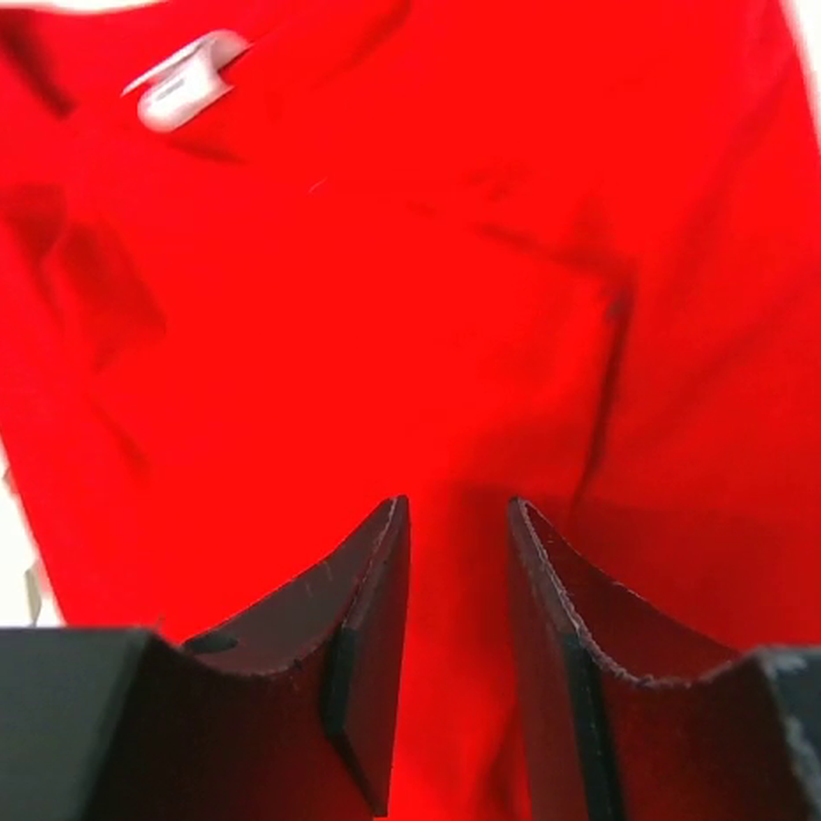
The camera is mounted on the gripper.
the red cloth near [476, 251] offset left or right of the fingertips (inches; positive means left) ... -0.2
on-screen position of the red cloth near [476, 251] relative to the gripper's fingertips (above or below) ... above
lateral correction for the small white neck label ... left
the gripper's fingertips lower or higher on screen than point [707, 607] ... higher
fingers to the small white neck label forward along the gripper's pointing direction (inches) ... 3.9
